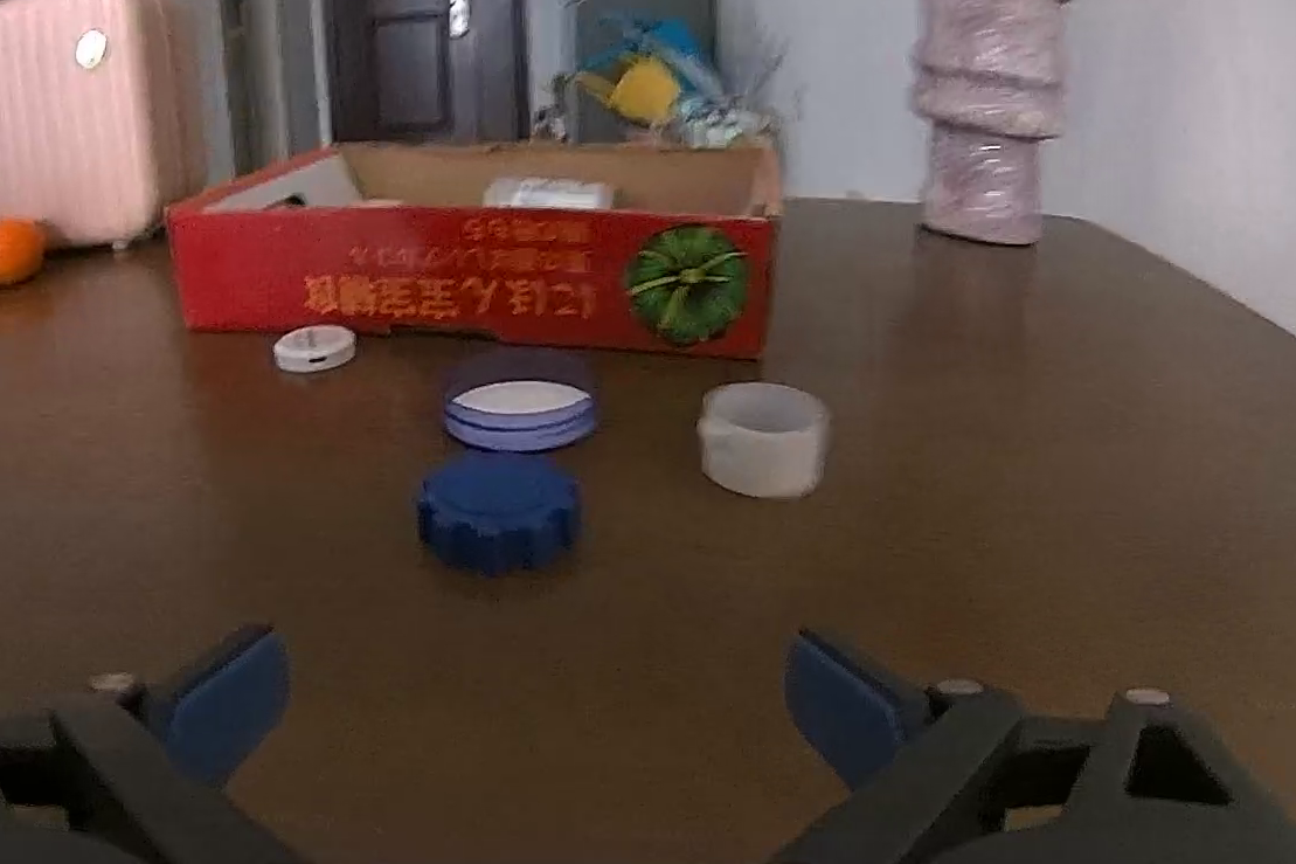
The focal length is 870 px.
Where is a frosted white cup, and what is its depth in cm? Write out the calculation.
Location: (763, 439)
Edge pixels: (697, 432), (828, 448)
Span in the image = sqrt((828 - 697)^2 + (448 - 432)^2) = 132 px
Real span ≈ 4.8 cm
Depth = focal length * real span / span in the image = 870 * 4.8 / 132 = 31.6 cm
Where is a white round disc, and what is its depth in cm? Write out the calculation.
Location: (313, 351)
Edge pixels: (274, 355), (356, 343)
Span in the image = sqrt((356 - 274)^2 + (355 - 343)^2) = 83 px
Real span ≈ 4.2 cm
Depth = focal length * real span / span in the image = 870 * 4.2 / 83 = 44.0 cm
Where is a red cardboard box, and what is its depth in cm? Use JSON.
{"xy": [469, 287], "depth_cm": 42.8}
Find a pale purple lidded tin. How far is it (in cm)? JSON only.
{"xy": [521, 413], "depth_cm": 34.5}
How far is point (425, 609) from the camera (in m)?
0.25
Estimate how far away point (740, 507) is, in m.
0.30
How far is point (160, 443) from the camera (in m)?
0.35
